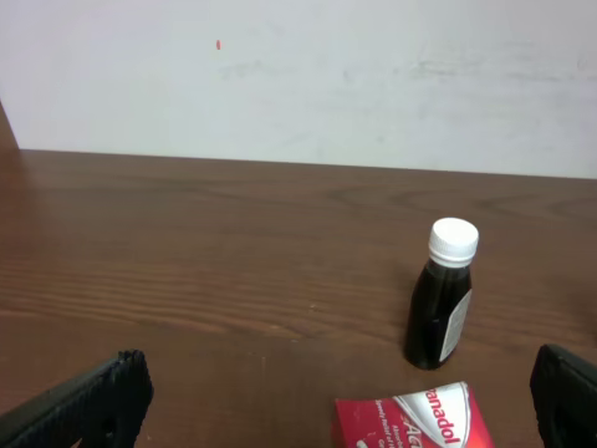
Looking down the gripper's axis, the fingertips are behind the white cap at pixel (x=454, y=234) by 6.2 in.
The arm's lateral step to align the jaws with the white cap at pixel (x=454, y=234) is 3.1 in right.
The bottle at pixel (x=443, y=290) lies roughly 7.4 in from the fingertips.
For pointing at the red packet at pixel (x=429, y=418), the required shift in the wrist image is down.
